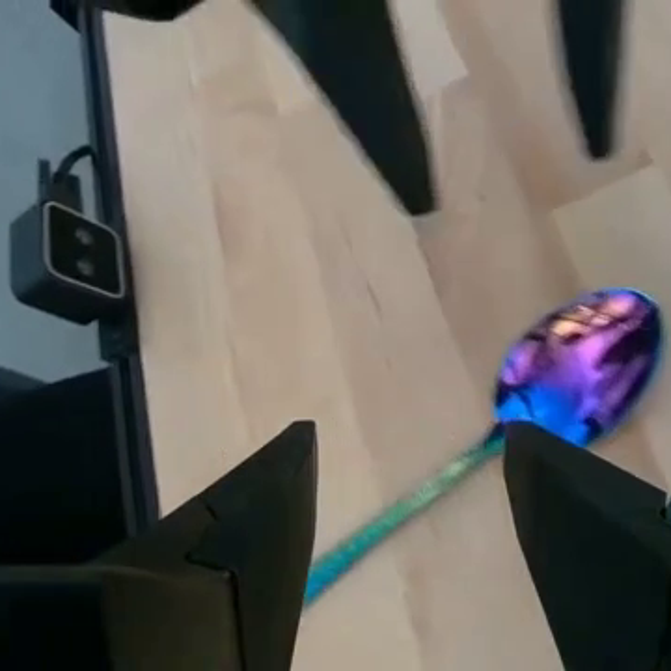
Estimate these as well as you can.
Putting the teal handle at (336, 561) and the iridescent spoon at (580, 362) in a lunchbox without changing their sideways order in the image, on which side does the teal handle at (336, 561) end up: right or left? Left.
Which word, left or right, makes 'the iridescent spoon at (580, 362) is not to the ___ of the gripper' false from the camera's view? Right.
